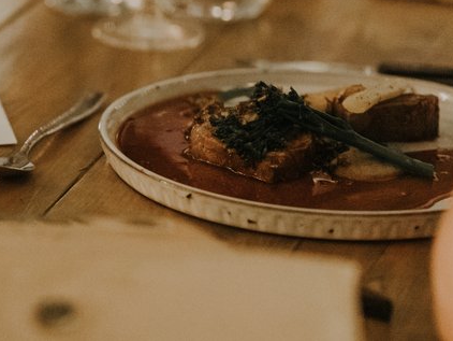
1. Find the distance between the ceramic plate at (279, 216) and the camera. Roughly is fine.
1.4 meters from the camera.
2. Find the distance between the food on plate at (311, 131) and the camera. Roughly is fine.
1.5 meters from the camera.
3. Find the distance between the green herb garnish at (293, 118) and the camera. Roughly is fine.
1.5 meters from the camera.
4. Find the distance between point (398, 215) and the camera. Roughly is fine.
1.4 meters from the camera.
